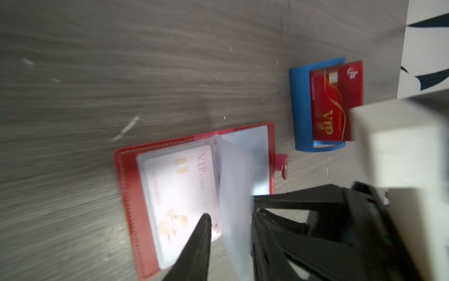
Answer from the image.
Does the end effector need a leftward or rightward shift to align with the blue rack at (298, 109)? right
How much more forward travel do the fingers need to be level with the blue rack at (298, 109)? 5.2 inches
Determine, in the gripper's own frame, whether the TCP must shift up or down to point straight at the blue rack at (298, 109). up
